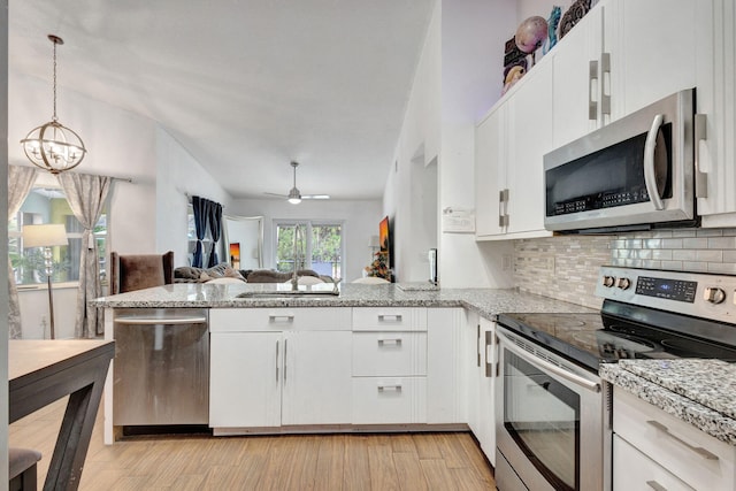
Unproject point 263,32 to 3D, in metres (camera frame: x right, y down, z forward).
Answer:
(-0.83, -1.69, 2.95)

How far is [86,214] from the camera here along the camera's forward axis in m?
4.83

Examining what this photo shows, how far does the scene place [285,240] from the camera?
32.7ft

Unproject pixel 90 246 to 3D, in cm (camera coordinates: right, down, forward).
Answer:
(-362, 2, 485)

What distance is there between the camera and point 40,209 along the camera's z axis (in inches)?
187

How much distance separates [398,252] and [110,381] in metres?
3.63

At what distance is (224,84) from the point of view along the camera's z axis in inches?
150

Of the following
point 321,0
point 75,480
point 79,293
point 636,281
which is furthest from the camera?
point 79,293

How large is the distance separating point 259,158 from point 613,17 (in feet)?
18.6

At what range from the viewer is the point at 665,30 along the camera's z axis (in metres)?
1.07

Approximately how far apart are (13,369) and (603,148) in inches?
73.1

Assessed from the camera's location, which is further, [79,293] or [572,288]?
[79,293]

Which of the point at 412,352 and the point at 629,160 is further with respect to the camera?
the point at 412,352

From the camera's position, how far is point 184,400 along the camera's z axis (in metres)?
2.09

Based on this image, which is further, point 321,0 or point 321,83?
point 321,83

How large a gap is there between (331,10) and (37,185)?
172 inches

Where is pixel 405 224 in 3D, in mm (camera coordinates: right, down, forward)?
(425, -235, 4223)

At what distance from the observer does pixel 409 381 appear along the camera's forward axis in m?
2.13

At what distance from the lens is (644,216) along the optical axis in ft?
3.66

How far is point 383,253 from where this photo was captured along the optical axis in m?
6.52

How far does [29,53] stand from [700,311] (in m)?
5.56

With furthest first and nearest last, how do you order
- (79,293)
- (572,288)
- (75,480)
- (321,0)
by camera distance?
1. (79,293)
2. (321,0)
3. (572,288)
4. (75,480)

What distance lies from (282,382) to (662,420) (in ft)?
5.82
